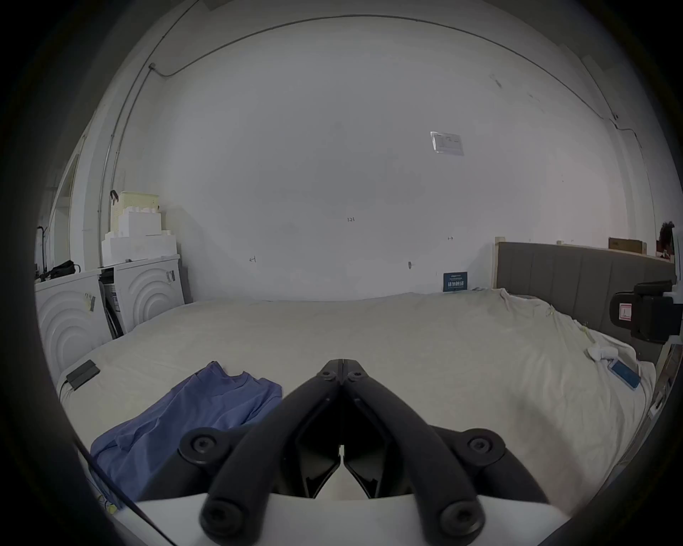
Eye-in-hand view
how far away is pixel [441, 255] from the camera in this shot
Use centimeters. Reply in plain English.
About 113.6 centimeters from the camera.
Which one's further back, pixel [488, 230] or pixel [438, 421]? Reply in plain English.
Pixel [488, 230] is the more distant one.
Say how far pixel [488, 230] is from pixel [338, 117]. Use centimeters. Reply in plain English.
The distance is about 122.0 centimeters.
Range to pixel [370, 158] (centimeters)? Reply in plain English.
About 107.5 centimeters from the camera.
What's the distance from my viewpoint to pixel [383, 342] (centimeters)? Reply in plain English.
Approximately 61.1 centimeters.
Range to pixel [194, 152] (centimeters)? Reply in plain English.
The depth is 112.0 centimeters.
